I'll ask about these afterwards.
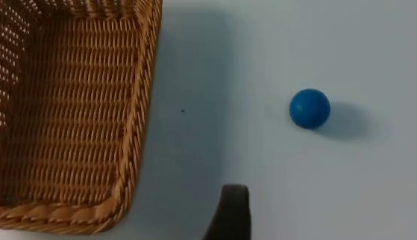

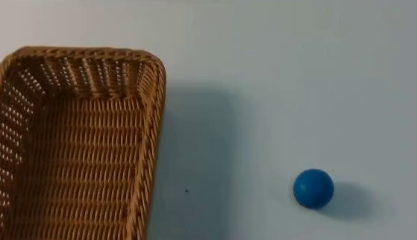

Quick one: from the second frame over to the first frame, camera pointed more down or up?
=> down
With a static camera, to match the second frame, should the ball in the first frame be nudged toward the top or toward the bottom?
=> toward the bottom
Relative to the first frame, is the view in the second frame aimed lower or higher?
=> higher
